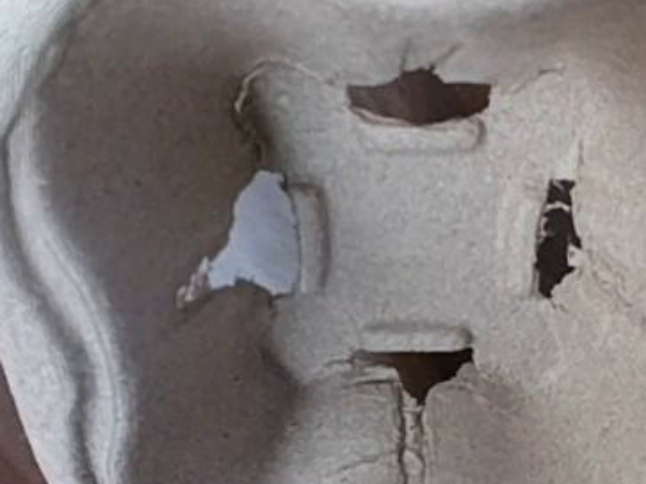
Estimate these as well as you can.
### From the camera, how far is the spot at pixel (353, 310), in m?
~0.098 m

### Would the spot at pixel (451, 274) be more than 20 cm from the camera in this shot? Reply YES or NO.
NO

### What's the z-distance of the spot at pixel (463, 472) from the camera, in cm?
~8.7 cm

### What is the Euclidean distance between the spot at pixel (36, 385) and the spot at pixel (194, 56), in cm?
~4.3 cm

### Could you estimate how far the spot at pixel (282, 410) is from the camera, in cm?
~9.7 cm

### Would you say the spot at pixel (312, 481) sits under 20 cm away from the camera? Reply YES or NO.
YES

